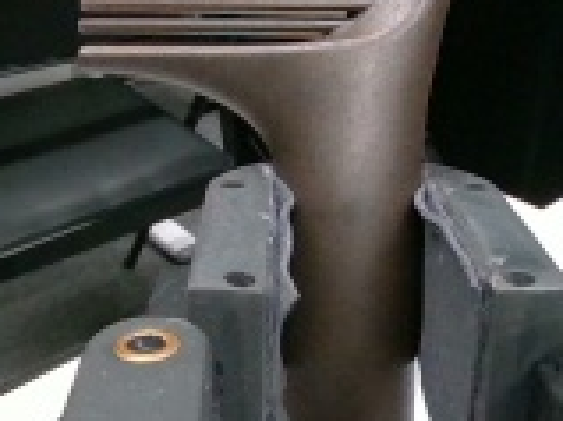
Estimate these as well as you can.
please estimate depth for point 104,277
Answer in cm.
Around 156.8 centimetres.
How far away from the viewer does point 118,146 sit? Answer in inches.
43.7 inches, roughly.
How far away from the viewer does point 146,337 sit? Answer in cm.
Roughly 7.6 centimetres.
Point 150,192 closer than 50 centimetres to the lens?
no
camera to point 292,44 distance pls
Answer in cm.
10.1 centimetres or so.
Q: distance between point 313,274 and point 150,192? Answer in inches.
36.8 inches
